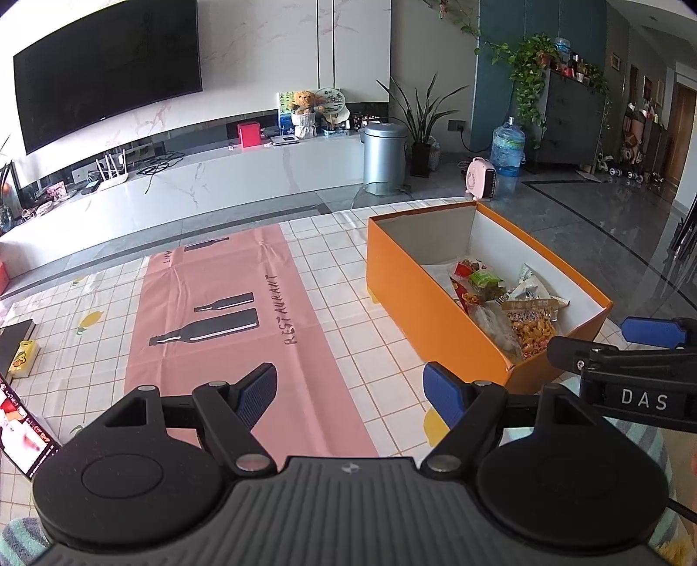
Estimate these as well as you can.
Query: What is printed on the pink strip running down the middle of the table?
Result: It has dark bottle shapes and some lettering printed on it.
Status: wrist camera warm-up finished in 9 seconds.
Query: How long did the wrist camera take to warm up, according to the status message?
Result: The wrist camera took 9 seconds to warm up.
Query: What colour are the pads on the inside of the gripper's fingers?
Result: Dark blue
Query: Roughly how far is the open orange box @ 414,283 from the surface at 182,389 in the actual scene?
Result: 0.320 meters
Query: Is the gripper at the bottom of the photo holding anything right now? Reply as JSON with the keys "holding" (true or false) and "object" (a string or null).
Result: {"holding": false, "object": null}
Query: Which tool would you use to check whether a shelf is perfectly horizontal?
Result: A spirit level
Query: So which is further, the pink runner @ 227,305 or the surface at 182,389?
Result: The pink runner @ 227,305
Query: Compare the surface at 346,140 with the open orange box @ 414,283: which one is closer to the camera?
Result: The open orange box @ 414,283
